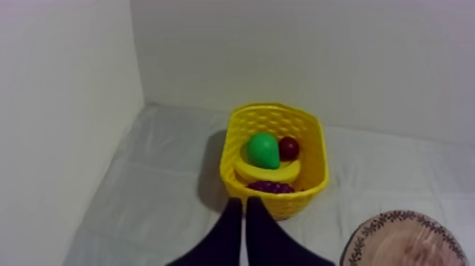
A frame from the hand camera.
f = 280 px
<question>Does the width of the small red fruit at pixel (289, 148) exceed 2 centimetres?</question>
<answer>yep</answer>
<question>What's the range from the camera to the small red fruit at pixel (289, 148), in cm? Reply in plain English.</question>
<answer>The small red fruit at pixel (289, 148) has a depth from the camera of 59.8 centimetres.</answer>
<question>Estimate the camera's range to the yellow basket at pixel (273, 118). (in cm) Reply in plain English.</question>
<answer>From the lens, the yellow basket at pixel (273, 118) is about 61.4 centimetres away.</answer>
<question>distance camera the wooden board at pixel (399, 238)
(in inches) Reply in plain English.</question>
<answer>Seen from the camera, the wooden board at pixel (399, 238) lies at a depth of 18.0 inches.</answer>
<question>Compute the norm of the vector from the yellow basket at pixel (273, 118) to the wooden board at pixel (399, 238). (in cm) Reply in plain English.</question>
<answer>The yellow basket at pixel (273, 118) and the wooden board at pixel (399, 238) sit about 38.6 centimetres from each other.</answer>
